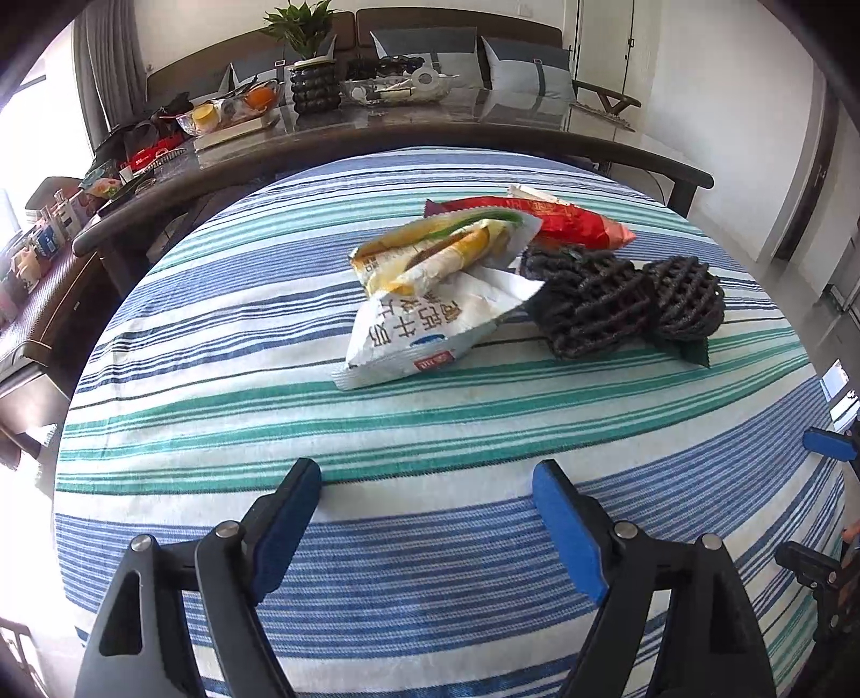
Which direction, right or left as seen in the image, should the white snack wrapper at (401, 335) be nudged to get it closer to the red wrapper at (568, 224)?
right

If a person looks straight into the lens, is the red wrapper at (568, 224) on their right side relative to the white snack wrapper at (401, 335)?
no

